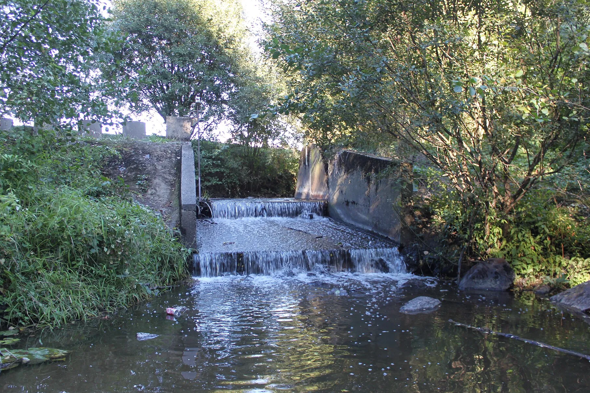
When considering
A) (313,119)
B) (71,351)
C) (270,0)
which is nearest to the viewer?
(71,351)

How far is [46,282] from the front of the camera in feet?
20.1

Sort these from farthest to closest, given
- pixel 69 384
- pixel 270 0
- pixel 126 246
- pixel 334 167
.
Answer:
pixel 270 0 → pixel 334 167 → pixel 126 246 → pixel 69 384

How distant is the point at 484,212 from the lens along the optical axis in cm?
852

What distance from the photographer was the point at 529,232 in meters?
8.61

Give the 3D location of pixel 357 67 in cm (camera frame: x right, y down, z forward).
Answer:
(98, -202, 755)

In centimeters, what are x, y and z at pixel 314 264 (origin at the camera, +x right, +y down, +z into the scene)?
(39, 135, 956)

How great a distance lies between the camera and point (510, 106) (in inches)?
275

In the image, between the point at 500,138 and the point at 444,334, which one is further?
the point at 500,138

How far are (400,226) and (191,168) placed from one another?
16.5 ft

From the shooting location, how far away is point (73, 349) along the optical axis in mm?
5105

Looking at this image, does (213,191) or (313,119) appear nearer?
(313,119)

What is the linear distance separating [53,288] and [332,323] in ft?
11.9

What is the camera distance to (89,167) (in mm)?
8821

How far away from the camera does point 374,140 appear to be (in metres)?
8.89

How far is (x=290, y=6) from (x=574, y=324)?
12.2 m

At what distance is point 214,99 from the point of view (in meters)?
21.5

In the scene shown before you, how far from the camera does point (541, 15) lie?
24.0 ft

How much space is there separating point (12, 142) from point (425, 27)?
658 cm

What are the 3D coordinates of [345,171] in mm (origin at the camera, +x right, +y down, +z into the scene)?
(1486, -721, 14123)

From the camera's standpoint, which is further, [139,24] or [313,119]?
[139,24]

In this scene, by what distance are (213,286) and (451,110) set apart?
4782mm

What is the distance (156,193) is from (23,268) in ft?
16.2
